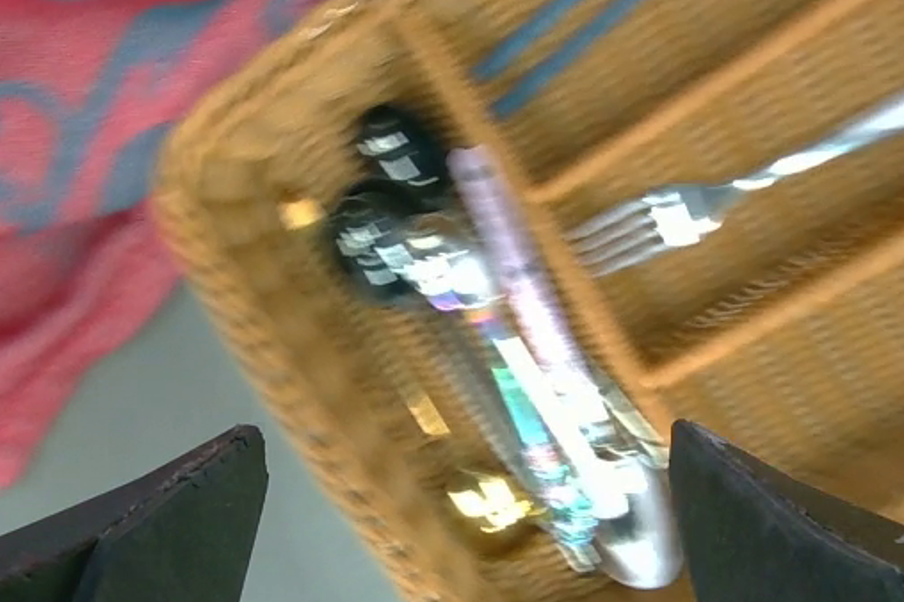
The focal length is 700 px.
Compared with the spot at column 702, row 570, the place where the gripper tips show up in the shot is higher.
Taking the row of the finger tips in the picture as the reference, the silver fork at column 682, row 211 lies above it.
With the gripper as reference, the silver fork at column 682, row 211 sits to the right.
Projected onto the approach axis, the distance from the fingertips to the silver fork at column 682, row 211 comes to 6.3 inches.
